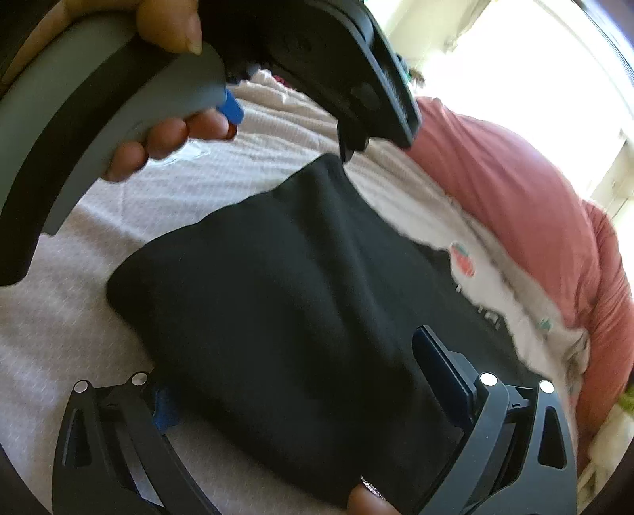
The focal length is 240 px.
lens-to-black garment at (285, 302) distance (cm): 10.5
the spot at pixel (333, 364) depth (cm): 9.6
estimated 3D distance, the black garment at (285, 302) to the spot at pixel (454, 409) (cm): 8.4
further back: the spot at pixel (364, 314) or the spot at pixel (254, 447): spot at pixel (364, 314)
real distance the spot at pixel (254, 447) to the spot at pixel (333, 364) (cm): 4.8
